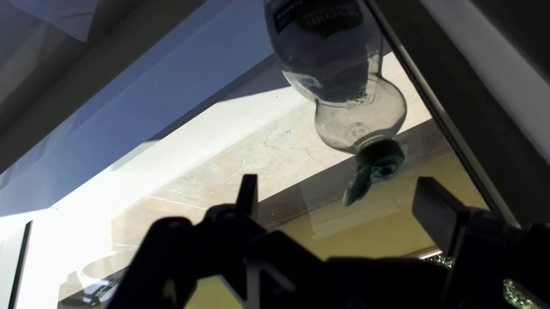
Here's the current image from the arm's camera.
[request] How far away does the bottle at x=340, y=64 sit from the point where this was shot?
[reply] 229 mm.
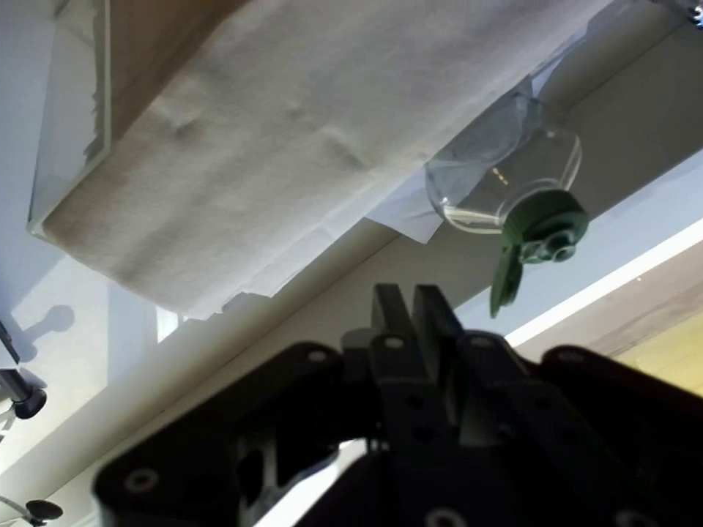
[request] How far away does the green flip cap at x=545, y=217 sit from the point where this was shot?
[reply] 207 mm.
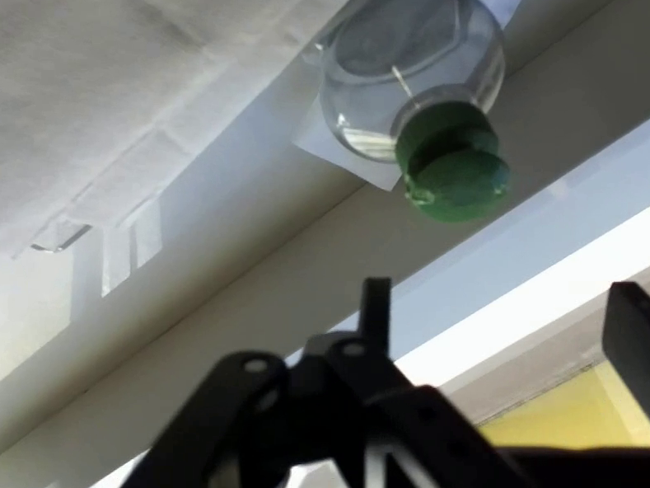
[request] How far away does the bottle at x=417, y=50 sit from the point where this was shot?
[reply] 190 mm.
